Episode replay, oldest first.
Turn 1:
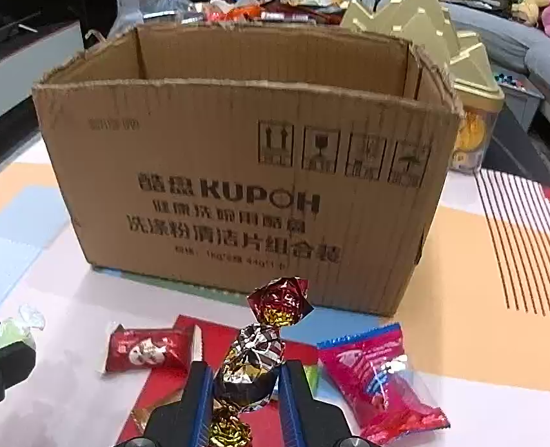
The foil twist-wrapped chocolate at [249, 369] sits 107mm from the camera.
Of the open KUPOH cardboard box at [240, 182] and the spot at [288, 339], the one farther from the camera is the spot at [288, 339].
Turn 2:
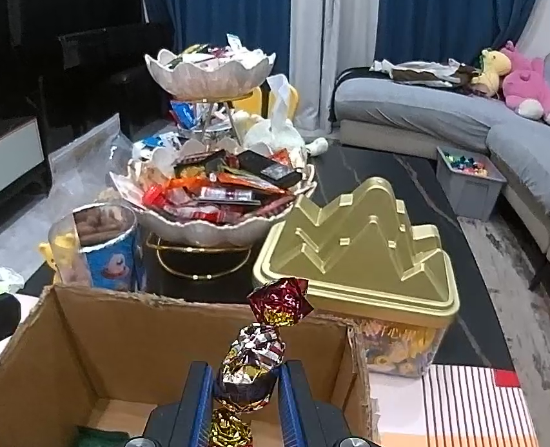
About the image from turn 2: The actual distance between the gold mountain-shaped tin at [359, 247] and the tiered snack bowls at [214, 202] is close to 206mm.
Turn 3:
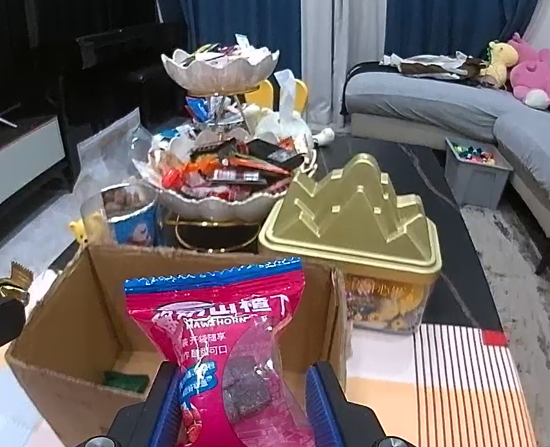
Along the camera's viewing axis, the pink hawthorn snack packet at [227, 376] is 104mm out.
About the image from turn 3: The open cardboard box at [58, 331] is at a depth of 290mm.
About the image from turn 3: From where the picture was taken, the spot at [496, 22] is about 2100mm away.
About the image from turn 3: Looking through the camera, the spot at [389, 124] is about 1833mm away.
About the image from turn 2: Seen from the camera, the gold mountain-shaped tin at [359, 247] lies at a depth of 356mm.
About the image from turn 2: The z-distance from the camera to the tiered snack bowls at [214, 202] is 487mm.
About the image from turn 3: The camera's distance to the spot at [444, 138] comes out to 1773mm.
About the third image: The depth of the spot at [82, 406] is 225mm.
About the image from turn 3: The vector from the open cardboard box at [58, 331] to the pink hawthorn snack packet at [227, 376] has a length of 255mm.
